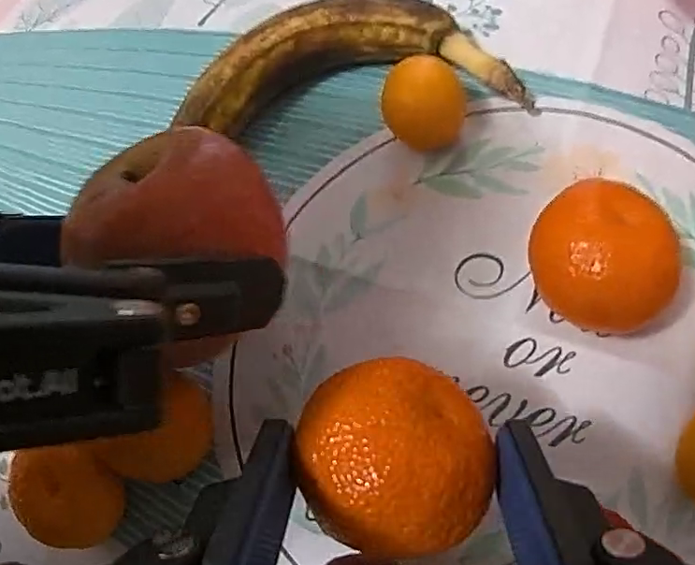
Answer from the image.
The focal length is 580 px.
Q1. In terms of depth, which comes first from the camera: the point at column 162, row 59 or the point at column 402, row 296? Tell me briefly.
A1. It's the point at column 402, row 296.

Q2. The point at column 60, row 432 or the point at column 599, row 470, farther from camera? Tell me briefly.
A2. The point at column 599, row 470 is the more distant one.

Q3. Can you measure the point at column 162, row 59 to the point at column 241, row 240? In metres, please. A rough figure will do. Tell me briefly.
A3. I'd say 0.20 m.

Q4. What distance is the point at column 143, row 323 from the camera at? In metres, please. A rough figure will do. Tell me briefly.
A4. The depth is 0.08 m.

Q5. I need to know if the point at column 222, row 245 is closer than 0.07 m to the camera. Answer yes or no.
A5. no

